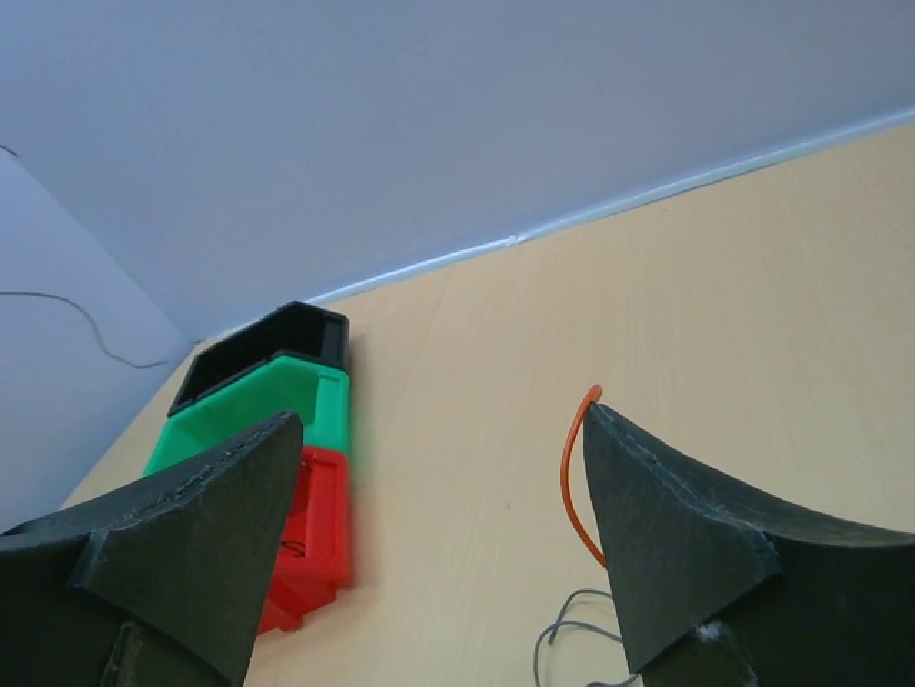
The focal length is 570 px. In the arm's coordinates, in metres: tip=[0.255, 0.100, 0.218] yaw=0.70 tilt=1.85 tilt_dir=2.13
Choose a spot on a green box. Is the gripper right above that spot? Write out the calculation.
Green box: at (312, 390)
Spot straight below the gripper: below the image
Gap right in the image: about -0.230 m
Gap up in the image: about 0.331 m
Image right, in the arm's axes = (cos(yaw), sin(yaw)) = (cos(0.70), sin(0.70)) = (0.765, 0.644)
Image up, in the arm's axes = (-sin(yaw), cos(yaw)) = (-0.644, 0.765)
Move = gap right * image right + gap up * image up = -0.230 * (0.765, 0.644) + 0.331 * (-0.644, 0.765) = (-0.389, 0.105) m
Target = tip + move = (0.255, 0.100) + (-0.389, 0.105) = (-0.134, 0.205) m
Length of the move = sqrt((-0.389)^2 + 0.105^2) = 0.403 m
Lined up (within 0.02 m)? 0.403 >= 0.02, so no
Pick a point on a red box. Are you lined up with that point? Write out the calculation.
Red box: at (312, 568)
Spot straight below the gripper: below the image
Gap right in the image: about -0.173 m
Gap up in the image: about 0.109 m
Image right, in the arm's axes = (cos(yaw), sin(yaw)) = (cos(0.70), sin(0.70)) = (0.765, 0.644)
Image up, in the arm's axes = (-sin(yaw), cos(yaw)) = (-0.644, 0.765)
Move = gap right * image right + gap up * image up = -0.173 * (0.765, 0.644) + 0.109 * (-0.644, 0.765) = (-0.203, -0.028) m
Target = tip + move = (0.255, 0.100) + (-0.203, -0.028) = (0.052, 0.072) m
Length of the move = sqrt((-0.203)^2 + (-0.028)^2) = 0.205 m
Lined up (within 0.02 m)? 0.205 >= 0.02, so no
